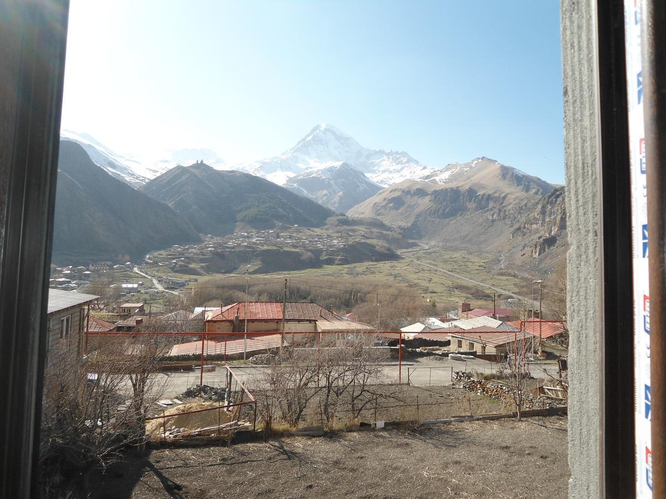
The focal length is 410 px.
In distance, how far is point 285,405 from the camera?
9289mm

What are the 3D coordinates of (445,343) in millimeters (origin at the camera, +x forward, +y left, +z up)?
(27250, -7559, -6296)

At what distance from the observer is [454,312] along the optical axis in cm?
4453

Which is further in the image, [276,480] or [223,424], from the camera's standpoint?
[223,424]

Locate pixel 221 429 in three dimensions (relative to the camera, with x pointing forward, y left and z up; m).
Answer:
(8.00, 2.19, -3.55)

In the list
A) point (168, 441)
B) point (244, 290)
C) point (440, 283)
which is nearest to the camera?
point (168, 441)

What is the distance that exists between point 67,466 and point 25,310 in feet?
20.4

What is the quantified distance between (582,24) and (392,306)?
4450cm

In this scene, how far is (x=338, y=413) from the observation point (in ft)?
34.6

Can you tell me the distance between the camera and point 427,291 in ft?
192

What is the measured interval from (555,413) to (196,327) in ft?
77.5

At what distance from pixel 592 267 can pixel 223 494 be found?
6392 mm

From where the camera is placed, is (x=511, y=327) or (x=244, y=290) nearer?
(x=511, y=327)

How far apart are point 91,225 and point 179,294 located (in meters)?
35.8

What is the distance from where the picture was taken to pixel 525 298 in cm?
4909

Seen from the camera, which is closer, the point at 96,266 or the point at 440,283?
the point at 96,266

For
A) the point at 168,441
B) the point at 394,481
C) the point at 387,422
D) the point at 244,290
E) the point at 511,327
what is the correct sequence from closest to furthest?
1. the point at 394,481
2. the point at 168,441
3. the point at 387,422
4. the point at 511,327
5. the point at 244,290

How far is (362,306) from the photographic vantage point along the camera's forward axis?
44.7 metres

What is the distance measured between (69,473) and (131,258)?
2969 inches

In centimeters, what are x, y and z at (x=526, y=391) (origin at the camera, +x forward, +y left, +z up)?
(1207, -575, -422)

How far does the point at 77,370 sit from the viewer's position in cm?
552

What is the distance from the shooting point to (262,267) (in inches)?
2899

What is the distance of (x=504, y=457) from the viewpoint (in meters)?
7.04
